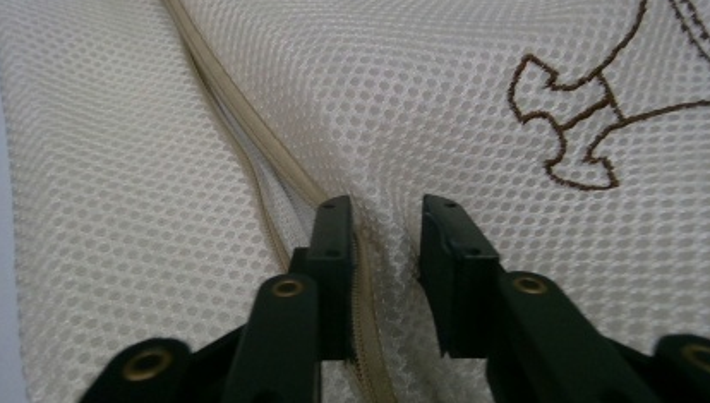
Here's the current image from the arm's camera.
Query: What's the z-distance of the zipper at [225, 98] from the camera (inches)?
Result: Depth: 5.5in.
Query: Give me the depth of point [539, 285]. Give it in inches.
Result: Its depth is about 2.5in.
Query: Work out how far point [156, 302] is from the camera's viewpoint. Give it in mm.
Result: I'd estimate 95mm.
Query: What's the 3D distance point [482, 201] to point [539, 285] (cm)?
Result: Approximately 5.7cm.
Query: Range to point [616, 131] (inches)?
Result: Maybe 5.1in.
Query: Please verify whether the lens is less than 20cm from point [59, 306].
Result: yes
